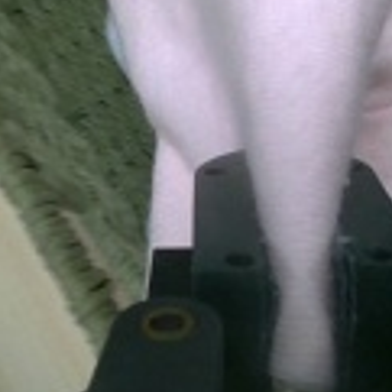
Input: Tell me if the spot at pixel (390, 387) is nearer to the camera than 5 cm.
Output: No.
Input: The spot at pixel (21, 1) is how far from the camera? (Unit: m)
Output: Approximately 0.291 m.
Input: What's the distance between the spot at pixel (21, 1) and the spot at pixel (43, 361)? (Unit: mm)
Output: Approximately 146 mm.
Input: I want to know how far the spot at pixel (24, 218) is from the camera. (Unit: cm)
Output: Approximately 15.4 cm.
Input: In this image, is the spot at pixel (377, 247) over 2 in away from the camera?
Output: Yes.
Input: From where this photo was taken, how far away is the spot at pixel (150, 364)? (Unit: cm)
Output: Approximately 6.6 cm.
